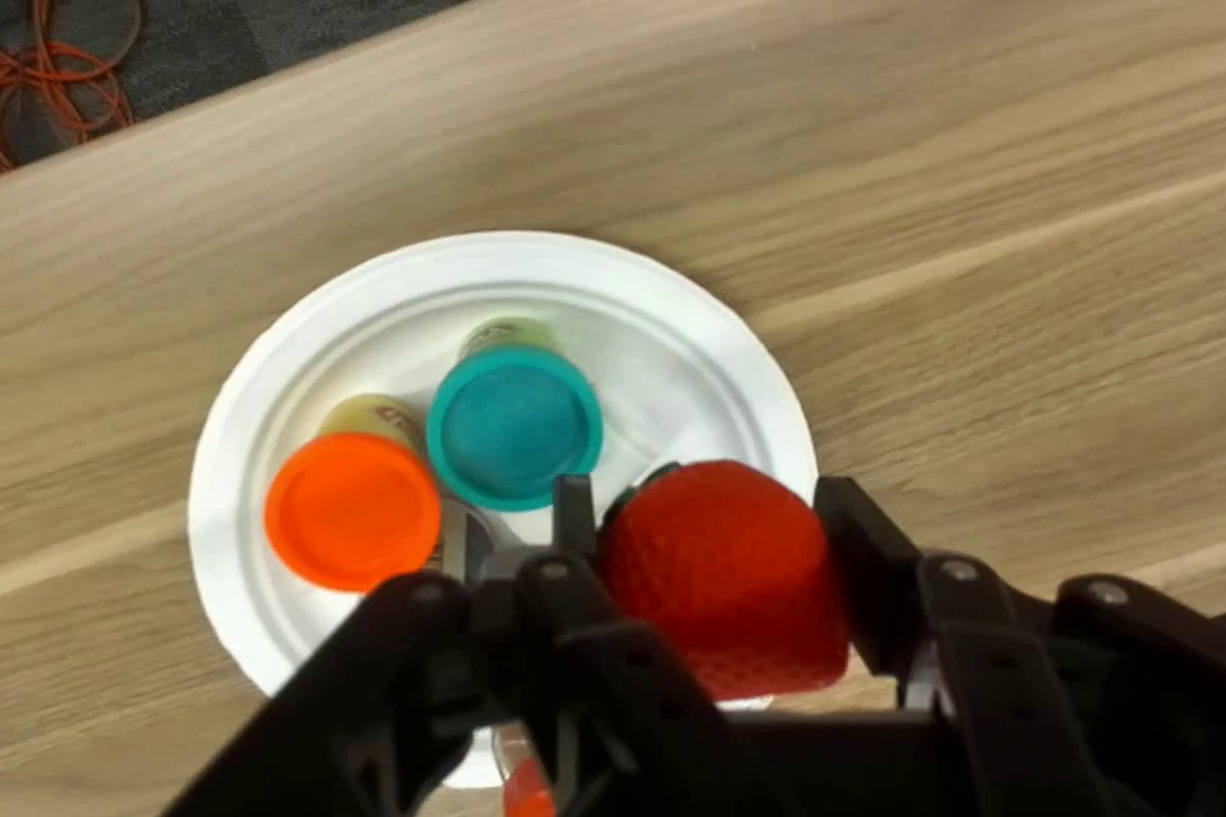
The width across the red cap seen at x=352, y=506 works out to 50 mm.
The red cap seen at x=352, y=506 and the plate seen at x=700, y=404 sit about 126 mm from each other.
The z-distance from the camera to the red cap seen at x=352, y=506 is 246 mm.
